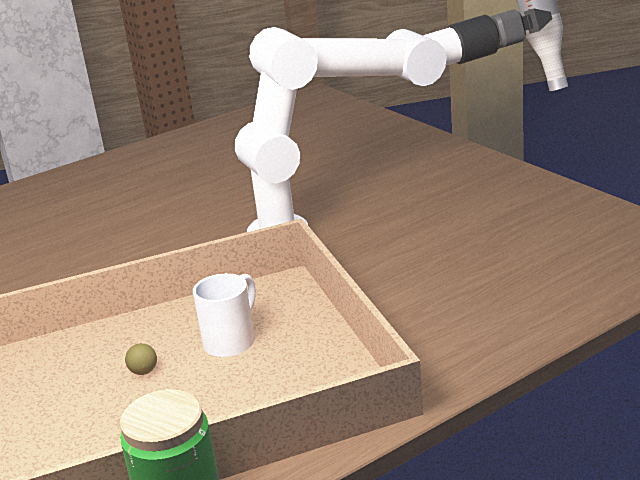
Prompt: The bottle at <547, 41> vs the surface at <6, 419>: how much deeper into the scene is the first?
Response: 0.367m

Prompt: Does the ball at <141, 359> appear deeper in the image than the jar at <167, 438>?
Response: Yes

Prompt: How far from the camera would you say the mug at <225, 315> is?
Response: 1.212m

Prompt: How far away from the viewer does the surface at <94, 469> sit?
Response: 0.980m

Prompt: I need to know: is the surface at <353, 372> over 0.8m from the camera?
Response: Yes

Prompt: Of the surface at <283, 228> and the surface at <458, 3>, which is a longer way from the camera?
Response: The surface at <458, 3>

